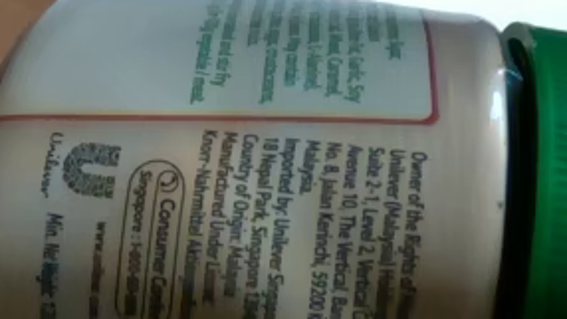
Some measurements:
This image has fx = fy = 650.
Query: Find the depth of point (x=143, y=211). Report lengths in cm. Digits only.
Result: 6.7
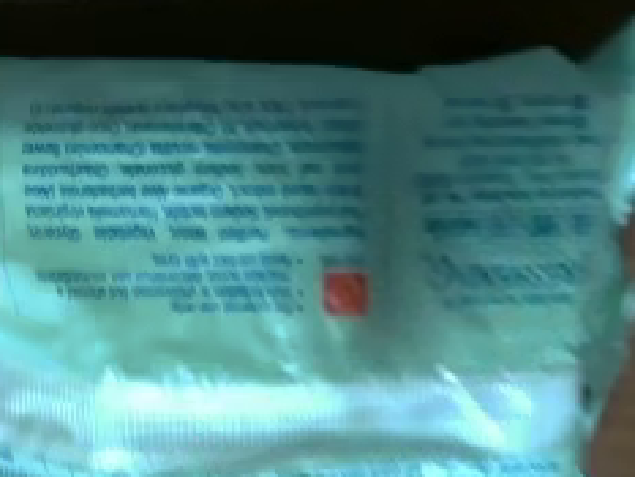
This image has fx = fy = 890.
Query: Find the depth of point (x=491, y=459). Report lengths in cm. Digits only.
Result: 11.4
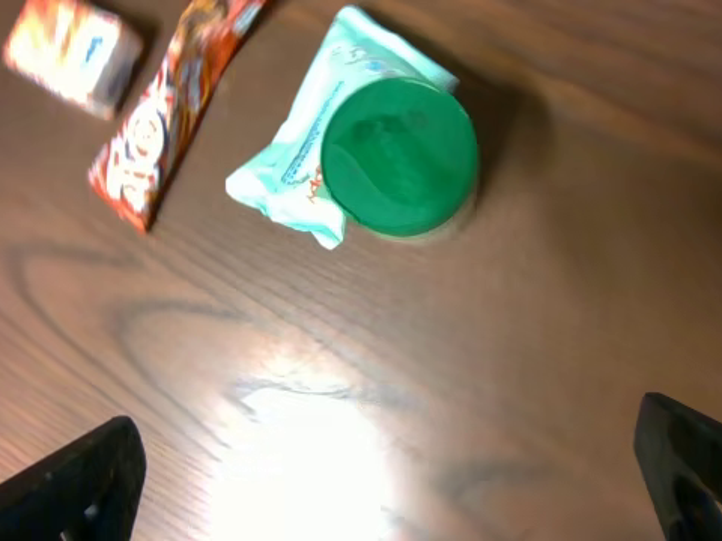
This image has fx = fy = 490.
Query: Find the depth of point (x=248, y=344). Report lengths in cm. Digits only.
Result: 30.3
